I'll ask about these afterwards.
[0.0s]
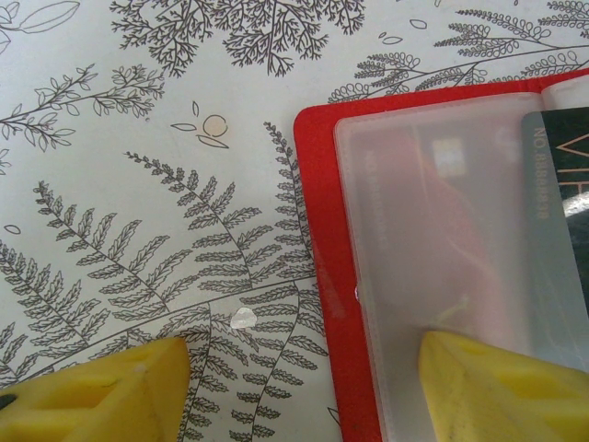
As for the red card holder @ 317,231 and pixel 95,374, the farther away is the red card holder @ 317,231.
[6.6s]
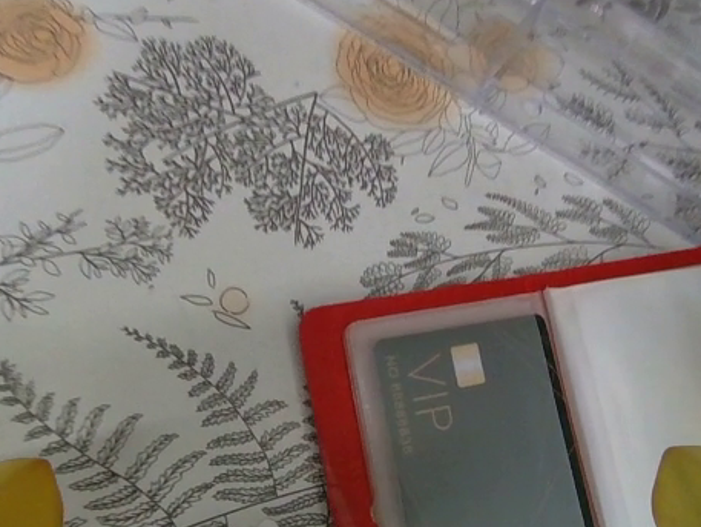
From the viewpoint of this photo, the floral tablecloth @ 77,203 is 15.2 cm away.
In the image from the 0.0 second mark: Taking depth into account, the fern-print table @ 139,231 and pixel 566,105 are 12.7 cm apart.
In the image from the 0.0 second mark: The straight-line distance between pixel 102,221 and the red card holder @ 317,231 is 6.4 cm.
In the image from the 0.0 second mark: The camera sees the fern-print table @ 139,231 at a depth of 10.6 cm.
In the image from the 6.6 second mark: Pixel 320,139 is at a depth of 17.7 cm.
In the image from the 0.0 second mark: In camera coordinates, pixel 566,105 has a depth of 9.9 cm.
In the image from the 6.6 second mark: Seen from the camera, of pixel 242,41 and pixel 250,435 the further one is pixel 242,41.
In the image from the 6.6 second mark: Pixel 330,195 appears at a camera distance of 17.3 cm.
